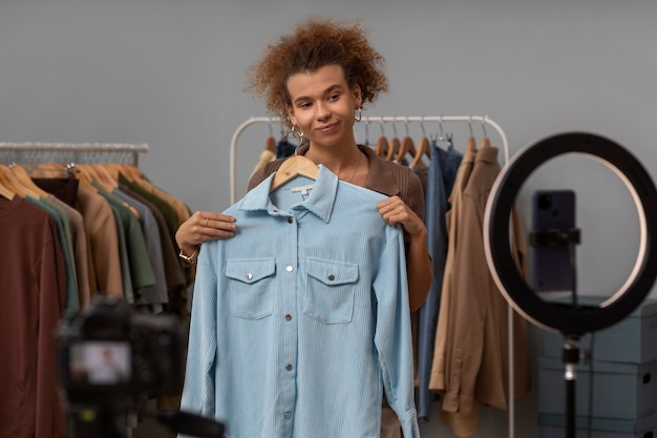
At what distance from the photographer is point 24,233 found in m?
3.15

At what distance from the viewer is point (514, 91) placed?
4234 mm

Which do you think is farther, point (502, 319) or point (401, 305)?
point (502, 319)

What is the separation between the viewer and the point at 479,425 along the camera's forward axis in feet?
14.2

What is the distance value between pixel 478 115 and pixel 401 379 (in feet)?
8.02

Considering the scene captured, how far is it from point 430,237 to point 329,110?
175cm

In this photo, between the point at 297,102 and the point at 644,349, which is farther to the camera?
the point at 644,349

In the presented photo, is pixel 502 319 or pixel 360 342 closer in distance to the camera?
pixel 360 342

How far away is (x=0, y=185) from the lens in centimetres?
321

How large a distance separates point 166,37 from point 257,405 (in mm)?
2945

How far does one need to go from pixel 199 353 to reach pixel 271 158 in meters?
1.81

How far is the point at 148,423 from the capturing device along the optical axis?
454 cm

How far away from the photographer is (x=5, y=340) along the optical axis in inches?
124

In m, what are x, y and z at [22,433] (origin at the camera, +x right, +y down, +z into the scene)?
(-1.00, 0.70, 3.12)

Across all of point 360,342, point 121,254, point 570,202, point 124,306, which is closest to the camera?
point 124,306

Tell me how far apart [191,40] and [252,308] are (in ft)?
9.23

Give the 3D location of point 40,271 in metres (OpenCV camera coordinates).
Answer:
(-0.95, 0.17, 3.15)

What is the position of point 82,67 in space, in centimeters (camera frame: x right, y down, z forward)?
(-119, -73, 463)

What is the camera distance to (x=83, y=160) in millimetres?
4273

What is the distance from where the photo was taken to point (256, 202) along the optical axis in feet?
6.67

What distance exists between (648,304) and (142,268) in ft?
6.32

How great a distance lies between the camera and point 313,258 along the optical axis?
1991 mm

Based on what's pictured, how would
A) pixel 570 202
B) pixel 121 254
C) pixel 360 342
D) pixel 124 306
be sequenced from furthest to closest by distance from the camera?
pixel 121 254 → pixel 360 342 → pixel 570 202 → pixel 124 306
